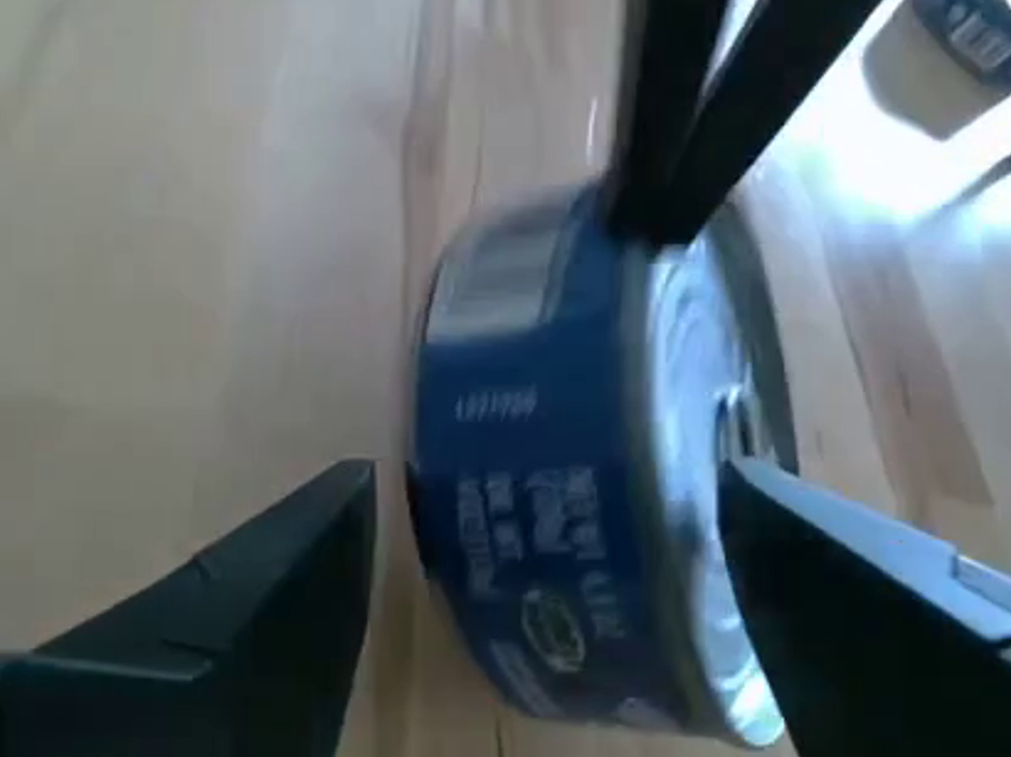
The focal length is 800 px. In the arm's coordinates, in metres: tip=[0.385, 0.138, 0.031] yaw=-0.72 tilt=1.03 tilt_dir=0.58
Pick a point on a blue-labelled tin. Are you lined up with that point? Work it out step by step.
Blue-labelled tin: at (580, 410)
Where the gripper would land if lowered straight down: (561, 490)
Offset right in the picture: about -0.010 m, ignoring height (the point only appears right of the landing spot because of the viewpoint)
Offset up in the picture: about -0.002 m
Picture right, in the arm's axes = (cos(yaw), sin(yaw)) = (cos(-0.72), sin(-0.72)) = (0.752, -0.659)
Picture up, in the arm's axes = (-sin(yaw), cos(yaw)) = (0.659, 0.752)
Move = offset right * picture right + offset up * picture up = -0.010 * (0.752, -0.659) + (-0.002) * (0.659, 0.752) = (-0.009, 0.005) m
Target = tip + move = (0.385, 0.138) + (-0.009, 0.005) = (0.376, 0.143) m
Distance to move = sqrt((-0.009)^2 + 0.005^2) = 0.010 m
Lined up (within 0.02 m)? 0.010 < 0.02, so yes
